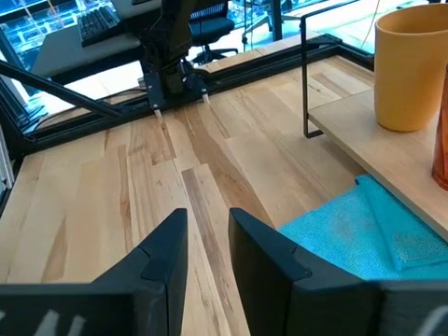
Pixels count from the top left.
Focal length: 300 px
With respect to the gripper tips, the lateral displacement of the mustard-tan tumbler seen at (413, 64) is 22.5 cm to the right.
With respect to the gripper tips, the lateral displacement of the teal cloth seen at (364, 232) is 17.6 cm to the right.
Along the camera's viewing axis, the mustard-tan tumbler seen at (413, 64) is 30.7 cm out.
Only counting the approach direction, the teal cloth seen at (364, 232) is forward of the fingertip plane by 17.3 cm.
